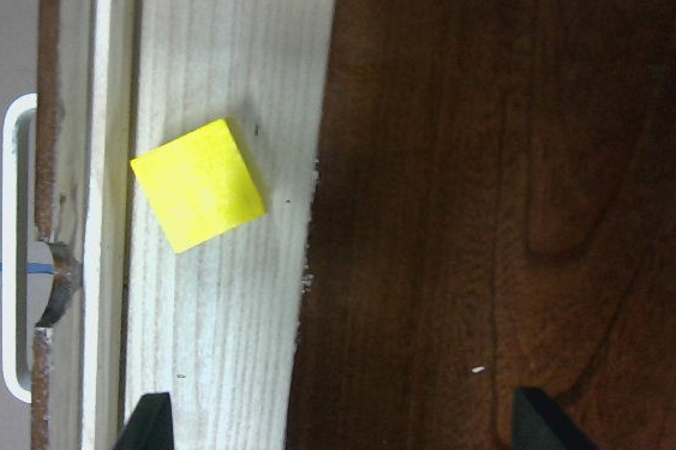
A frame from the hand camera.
I'm about to grab the block @ (199, 187). How wide is it? Measure in millimetres. Answer: approximately 55 mm
Give the depth of the block @ (199, 187) relative to the camera. Measure in millimetres. Answer: approximately 295 mm
